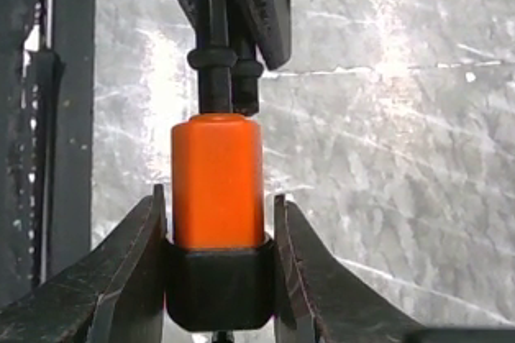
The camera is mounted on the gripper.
Q1. What width must the gripper clear to close on the orange plastic-cased padlock? Round it.
A1. 2 cm

Q2. I'd like the real length of the orange plastic-cased padlock, please. Round it.
A2. 3 cm

Q3. In this picture, how far from the camera is the orange plastic-cased padlock? Round it.
A3. 13 cm

